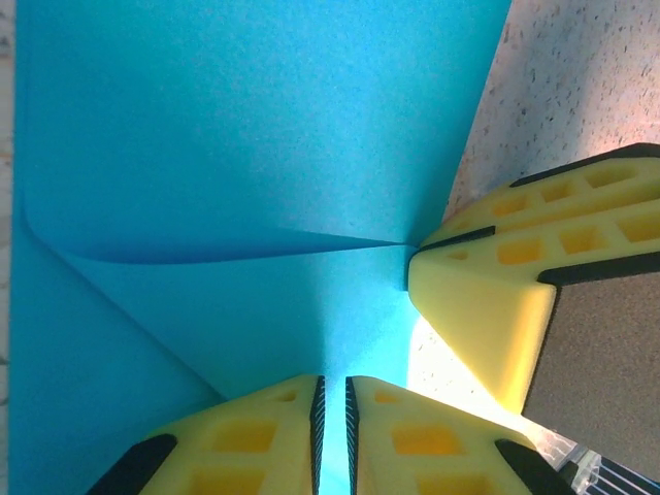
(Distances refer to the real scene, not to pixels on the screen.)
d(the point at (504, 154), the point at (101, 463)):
12.8 cm
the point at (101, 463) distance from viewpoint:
6.8 cm
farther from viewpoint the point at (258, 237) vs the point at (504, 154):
the point at (504, 154)
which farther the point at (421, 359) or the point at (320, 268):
the point at (421, 359)
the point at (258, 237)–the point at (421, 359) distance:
8.3 cm
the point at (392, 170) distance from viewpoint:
9.3 cm
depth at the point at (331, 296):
9.2 cm
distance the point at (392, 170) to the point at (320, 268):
2.8 cm
